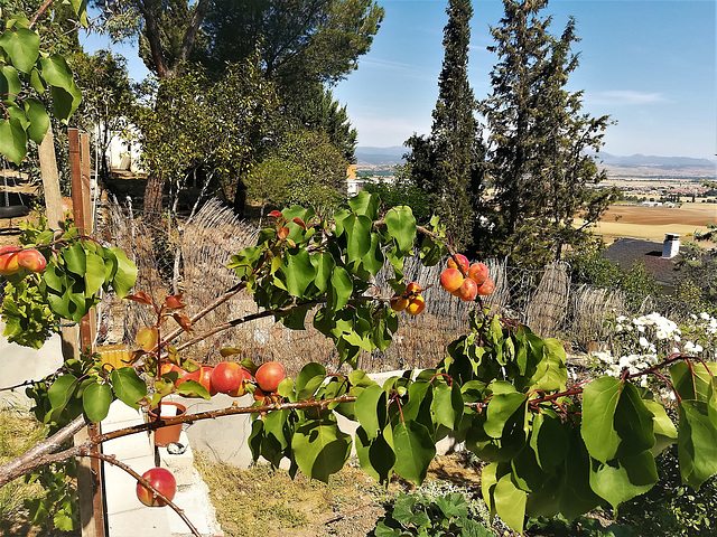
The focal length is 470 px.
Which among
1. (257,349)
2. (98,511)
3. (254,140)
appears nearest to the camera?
(98,511)

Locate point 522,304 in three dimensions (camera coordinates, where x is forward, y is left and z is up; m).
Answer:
(6.83, -2.36, -0.52)

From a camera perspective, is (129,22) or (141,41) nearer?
(129,22)

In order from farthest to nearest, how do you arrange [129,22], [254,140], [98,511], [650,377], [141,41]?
1. [141,41]
2. [254,140]
3. [129,22]
4. [650,377]
5. [98,511]

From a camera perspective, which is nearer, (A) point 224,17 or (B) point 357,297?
(B) point 357,297

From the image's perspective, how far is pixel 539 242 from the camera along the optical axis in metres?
10.4

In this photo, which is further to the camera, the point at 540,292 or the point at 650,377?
the point at 540,292

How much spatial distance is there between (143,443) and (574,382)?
3.39 m

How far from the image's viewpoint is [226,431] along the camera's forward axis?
356 cm

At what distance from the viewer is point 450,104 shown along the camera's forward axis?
36.0 ft

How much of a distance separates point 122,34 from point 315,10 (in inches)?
204

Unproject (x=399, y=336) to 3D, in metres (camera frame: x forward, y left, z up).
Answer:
(5.30, -0.46, -0.76)

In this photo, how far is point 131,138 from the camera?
7668 millimetres

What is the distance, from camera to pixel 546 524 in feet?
9.75

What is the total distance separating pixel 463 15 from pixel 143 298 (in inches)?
468

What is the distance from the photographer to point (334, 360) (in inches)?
185

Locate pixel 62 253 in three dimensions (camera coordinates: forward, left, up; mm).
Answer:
(828, 517, 26)

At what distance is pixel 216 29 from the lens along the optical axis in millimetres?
12156

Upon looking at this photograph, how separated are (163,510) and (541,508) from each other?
2.00 meters

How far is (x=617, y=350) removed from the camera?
439 cm

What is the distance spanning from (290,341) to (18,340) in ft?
9.31

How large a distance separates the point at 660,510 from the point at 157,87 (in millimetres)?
8852

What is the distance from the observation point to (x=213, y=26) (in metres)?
12.2
